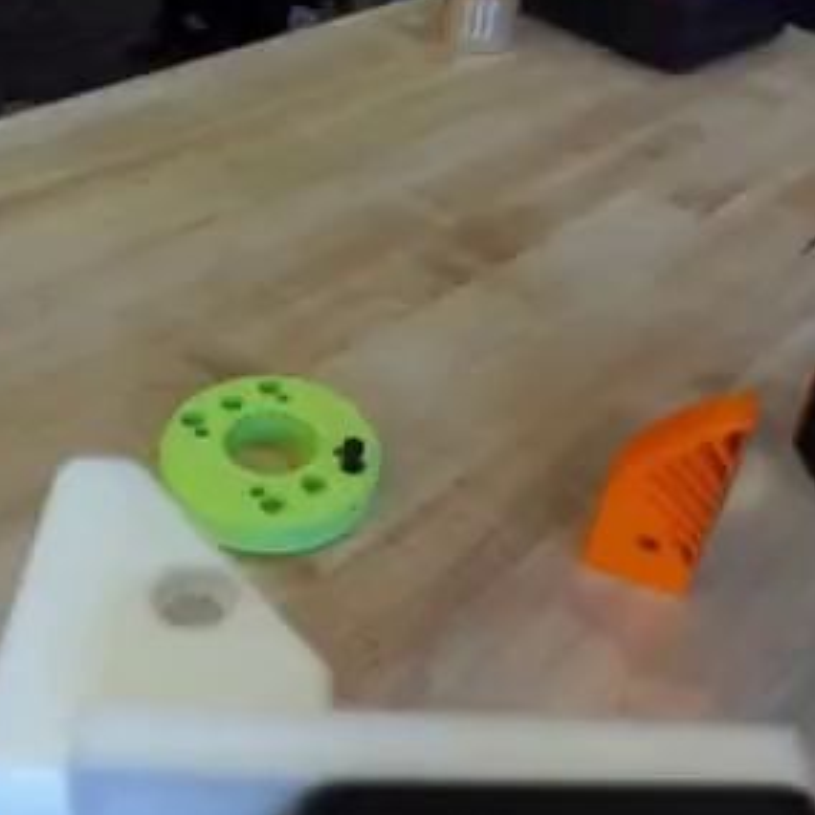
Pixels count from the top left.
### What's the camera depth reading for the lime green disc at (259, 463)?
42.8 cm

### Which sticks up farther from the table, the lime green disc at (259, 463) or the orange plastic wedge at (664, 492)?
the orange plastic wedge

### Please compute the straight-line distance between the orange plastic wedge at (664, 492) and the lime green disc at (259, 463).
15.8 cm

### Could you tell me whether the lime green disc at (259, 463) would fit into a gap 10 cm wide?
yep

